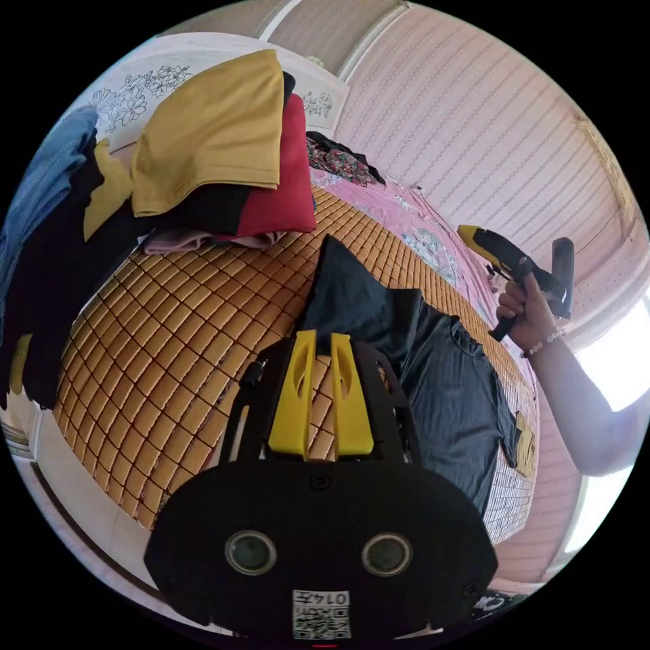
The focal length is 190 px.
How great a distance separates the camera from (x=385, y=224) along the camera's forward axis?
25.56 inches

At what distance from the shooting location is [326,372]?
28.6 cm

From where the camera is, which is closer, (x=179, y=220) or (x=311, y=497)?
(x=311, y=497)

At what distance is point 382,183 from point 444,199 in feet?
2.330

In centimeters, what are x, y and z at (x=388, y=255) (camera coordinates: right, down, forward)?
(18.3, -23.0, 53.4)

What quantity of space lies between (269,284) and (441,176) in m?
1.760

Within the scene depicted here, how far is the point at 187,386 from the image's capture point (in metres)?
0.199

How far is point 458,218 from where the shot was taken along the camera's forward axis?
4.157ft

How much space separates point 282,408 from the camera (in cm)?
7.4

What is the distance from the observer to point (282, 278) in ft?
1.095

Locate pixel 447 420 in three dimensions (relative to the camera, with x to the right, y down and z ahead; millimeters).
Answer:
(277, 203, 362)

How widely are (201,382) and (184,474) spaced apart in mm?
121

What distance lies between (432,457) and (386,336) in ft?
0.889

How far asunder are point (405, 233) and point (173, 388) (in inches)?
34.74

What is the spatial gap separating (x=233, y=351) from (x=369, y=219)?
62.1cm

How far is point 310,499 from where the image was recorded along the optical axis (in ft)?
0.134

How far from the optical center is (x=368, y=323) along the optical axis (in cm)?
36.2

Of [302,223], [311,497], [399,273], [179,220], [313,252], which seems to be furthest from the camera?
[399,273]

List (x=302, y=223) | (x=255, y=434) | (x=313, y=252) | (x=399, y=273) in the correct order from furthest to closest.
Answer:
(x=399, y=273), (x=313, y=252), (x=302, y=223), (x=255, y=434)

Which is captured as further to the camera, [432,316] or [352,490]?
[432,316]

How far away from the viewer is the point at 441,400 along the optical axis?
376 mm

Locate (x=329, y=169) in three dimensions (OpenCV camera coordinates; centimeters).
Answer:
(0.8, -74.8, 69.4)
